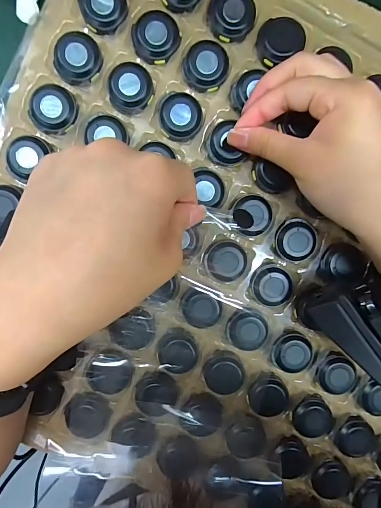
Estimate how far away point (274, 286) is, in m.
0.23
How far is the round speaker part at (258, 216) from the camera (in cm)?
22.5
